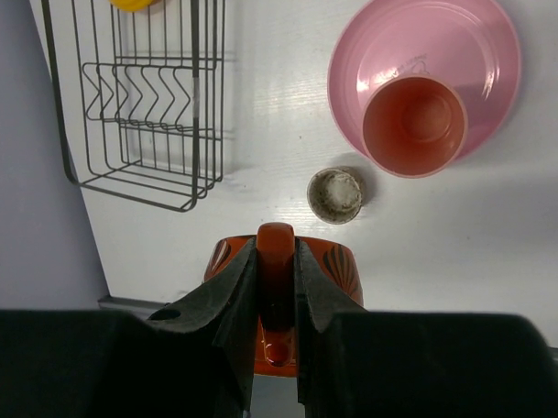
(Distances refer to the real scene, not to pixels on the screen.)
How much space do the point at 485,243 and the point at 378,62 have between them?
0.25 m

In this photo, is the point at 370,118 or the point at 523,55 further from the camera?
the point at 523,55

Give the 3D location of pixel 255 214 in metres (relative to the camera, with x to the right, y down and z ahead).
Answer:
(-0.036, 0.008, 0.556)

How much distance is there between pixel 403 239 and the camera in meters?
0.46

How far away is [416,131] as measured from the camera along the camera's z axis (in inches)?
16.27

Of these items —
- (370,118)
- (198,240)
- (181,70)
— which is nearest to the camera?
(370,118)

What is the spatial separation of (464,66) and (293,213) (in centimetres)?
28.1

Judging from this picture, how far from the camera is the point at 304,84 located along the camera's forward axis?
0.47 metres

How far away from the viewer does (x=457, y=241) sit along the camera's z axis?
43.2 cm

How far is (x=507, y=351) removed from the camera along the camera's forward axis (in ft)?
0.10

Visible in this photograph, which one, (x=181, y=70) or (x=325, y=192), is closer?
(x=325, y=192)

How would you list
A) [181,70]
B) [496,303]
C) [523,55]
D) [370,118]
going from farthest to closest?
[181,70]
[496,303]
[523,55]
[370,118]

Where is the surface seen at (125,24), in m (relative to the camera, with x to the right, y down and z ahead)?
(-0.242, -0.290, 0.565)

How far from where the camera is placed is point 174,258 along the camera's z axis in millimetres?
665

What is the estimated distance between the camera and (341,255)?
16.7 centimetres

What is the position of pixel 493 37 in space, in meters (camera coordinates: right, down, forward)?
(0.217, -0.174, 0.352)

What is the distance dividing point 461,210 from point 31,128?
757 mm

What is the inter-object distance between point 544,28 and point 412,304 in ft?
1.14

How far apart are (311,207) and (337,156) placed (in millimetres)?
76

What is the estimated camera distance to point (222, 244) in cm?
17.4

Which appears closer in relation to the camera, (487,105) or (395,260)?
(487,105)

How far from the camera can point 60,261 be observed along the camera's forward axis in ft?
2.40
